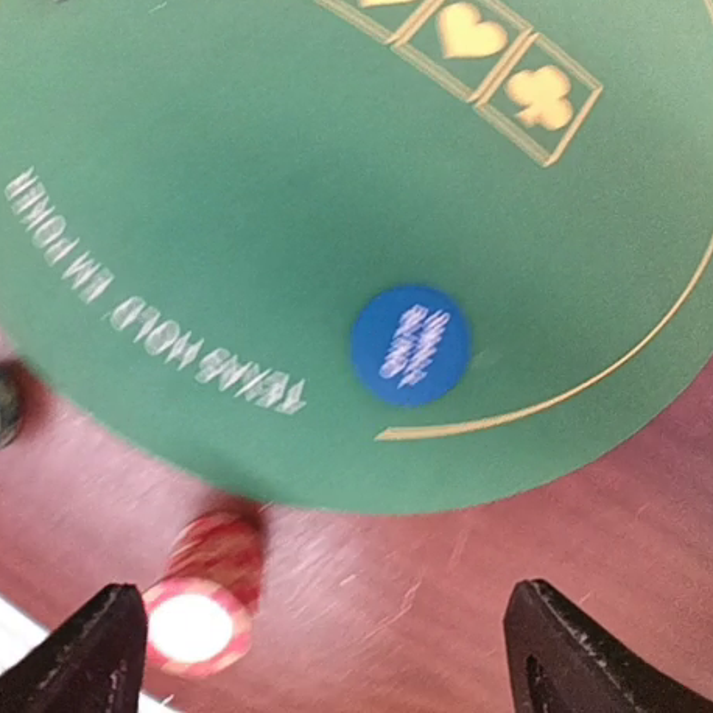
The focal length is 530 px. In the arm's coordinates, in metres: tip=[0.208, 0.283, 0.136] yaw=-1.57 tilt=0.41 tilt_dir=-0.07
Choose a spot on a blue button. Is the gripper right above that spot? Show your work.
Blue button: at (411, 338)
Where the gripper would land: (316, 467)
Gap right in the image ≈ 0.040 m
Gap up in the image ≈ 0.053 m
Image right, in the arm's axes = (cos(yaw), sin(yaw)) = (cos(-1.57), sin(-1.57)) = (0.001, -1.000)
Image up, in the arm's axes = (-sin(yaw), cos(yaw)) = (1.000, 0.001)
Move = gap right × image right + gap up × image up = 0.040 × (0.001, -1.000) + 0.053 × (1.000, 0.001) = (0.053, -0.040) m
Goal = tip + move = (0.208, 0.283) + (0.053, -0.040) = (0.261, 0.243) m
Distance to move = √(0.053² + (-0.040)²) = 0.066 m
Lined up (within 0.02 m)? 0.066 ≥ 0.02, so no
